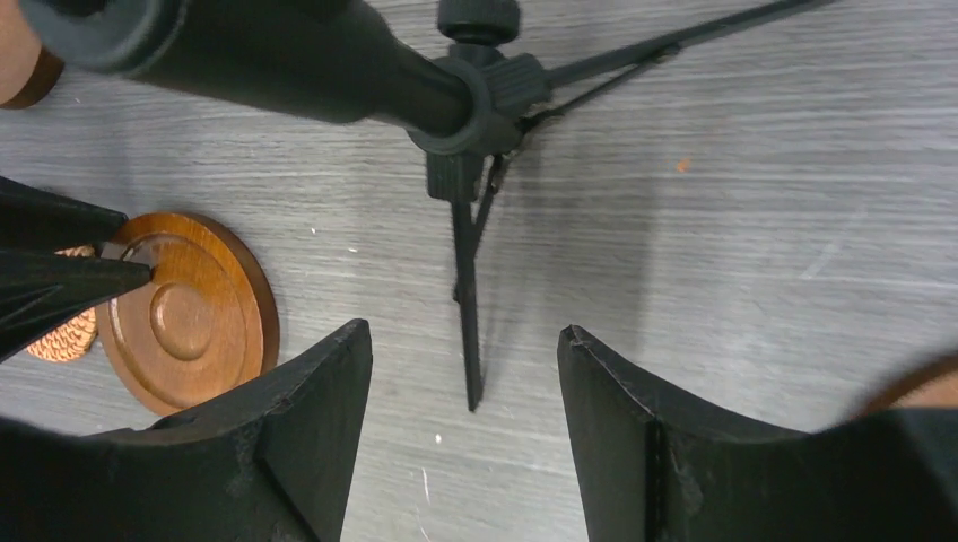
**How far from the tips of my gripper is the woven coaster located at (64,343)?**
approximately 0.268 metres

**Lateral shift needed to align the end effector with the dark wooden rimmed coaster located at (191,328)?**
left 0.138 metres

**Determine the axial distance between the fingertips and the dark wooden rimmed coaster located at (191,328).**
approximately 0.055 metres

